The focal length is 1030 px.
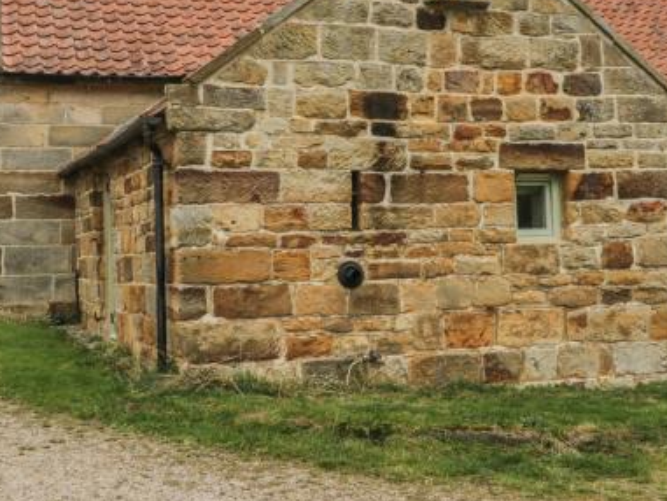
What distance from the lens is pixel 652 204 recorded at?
10.6 metres

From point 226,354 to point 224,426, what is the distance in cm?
130

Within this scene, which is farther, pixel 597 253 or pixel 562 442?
pixel 597 253

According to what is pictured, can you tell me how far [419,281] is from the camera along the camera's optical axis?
9.86 metres

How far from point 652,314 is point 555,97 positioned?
2.45m

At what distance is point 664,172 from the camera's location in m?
10.6

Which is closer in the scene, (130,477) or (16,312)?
(130,477)

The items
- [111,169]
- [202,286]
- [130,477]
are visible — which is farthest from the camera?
[111,169]

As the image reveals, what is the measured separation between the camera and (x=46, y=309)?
15.0 m

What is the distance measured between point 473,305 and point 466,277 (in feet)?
0.92

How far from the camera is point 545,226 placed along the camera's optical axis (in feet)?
34.2

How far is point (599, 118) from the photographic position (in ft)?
34.1

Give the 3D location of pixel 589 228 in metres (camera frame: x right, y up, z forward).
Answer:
(2.59, 0.22, 10.35)

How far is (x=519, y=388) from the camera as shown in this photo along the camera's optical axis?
10042 mm

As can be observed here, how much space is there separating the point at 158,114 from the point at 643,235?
5055mm

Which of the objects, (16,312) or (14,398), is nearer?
(14,398)

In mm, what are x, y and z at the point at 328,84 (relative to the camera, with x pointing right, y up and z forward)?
(-50, 1556, 9578)

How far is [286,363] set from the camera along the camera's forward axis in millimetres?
9483

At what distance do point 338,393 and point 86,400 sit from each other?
7.33 ft

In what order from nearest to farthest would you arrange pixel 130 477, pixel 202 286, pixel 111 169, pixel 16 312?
pixel 130 477 → pixel 202 286 → pixel 111 169 → pixel 16 312

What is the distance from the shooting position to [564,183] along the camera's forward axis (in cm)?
1038

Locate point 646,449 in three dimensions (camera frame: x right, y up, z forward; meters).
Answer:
(2.33, -1.47, 7.71)

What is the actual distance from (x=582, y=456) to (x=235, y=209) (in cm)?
375
